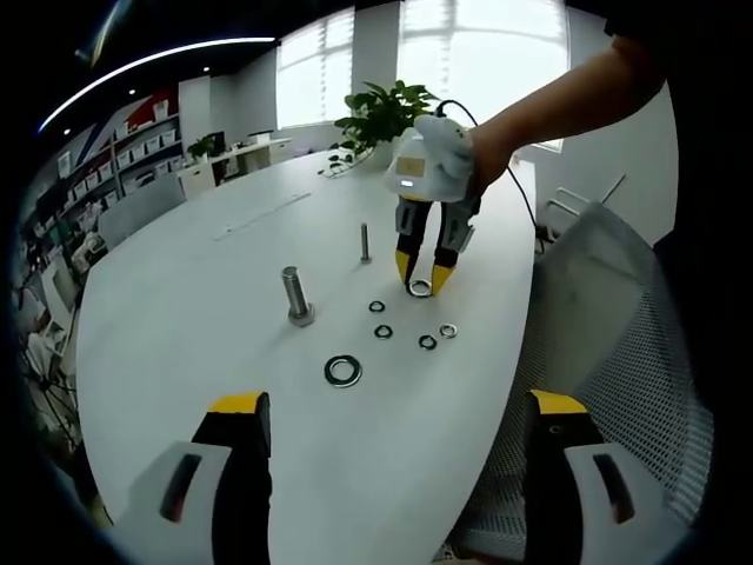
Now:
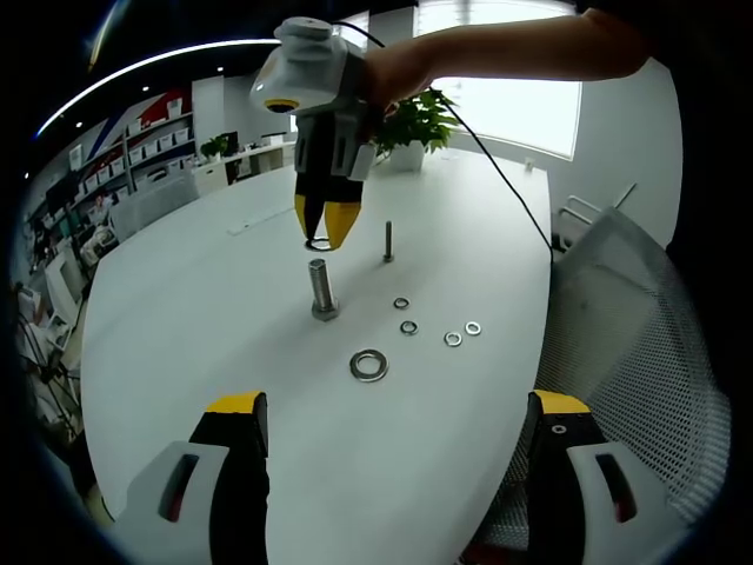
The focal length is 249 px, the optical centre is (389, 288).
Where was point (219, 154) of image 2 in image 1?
[206, 155]
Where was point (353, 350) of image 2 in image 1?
[327, 355]
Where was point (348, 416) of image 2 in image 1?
[323, 421]
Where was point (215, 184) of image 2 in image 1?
[203, 185]
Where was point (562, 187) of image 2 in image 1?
[550, 180]
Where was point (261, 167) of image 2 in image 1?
[249, 167]
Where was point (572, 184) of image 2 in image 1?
[560, 176]
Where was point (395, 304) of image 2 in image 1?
[371, 307]
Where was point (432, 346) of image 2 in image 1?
[406, 350]
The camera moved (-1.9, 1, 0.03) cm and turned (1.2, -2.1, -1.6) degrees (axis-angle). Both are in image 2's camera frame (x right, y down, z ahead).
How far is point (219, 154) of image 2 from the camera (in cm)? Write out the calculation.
Match in image 1: (206, 155)
Lens distortion: too large to triangulate
Estimated depth: about 215.4 cm
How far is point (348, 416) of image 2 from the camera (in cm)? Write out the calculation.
Match in image 1: (323, 421)
Lens distortion: too large to triangulate
Estimated depth: about 18.1 cm
